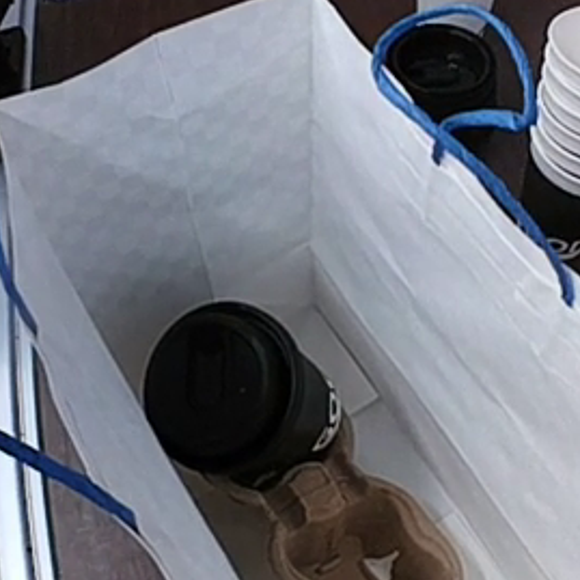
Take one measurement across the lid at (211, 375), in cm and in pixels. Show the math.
Real size ≈ 7.8 cm
Endpoints: (183, 318), (252, 455)
Size in the image = √((252 - 183)² + (455 - 318)²) = 153 px
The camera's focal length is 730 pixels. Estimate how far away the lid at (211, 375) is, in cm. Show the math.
Depth = focal length · real size / size in the image = 730 · 7.8 / 153 = 37.2 cm
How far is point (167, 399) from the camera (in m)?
0.36
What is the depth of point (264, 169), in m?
0.39
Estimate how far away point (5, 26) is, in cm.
72.3
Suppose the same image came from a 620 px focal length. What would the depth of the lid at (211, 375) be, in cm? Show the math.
Depth = focal length · real size / size in the image = 620 · 7.8 / 153 = 31.6 cm
